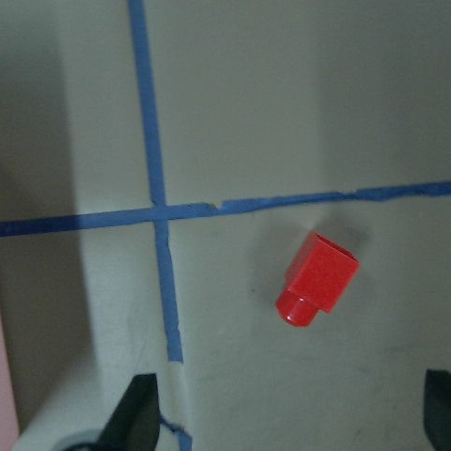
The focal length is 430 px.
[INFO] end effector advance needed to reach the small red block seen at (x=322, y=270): 10.8 centimeters
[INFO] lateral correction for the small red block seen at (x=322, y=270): right
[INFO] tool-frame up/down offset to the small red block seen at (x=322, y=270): 2.2 centimeters up
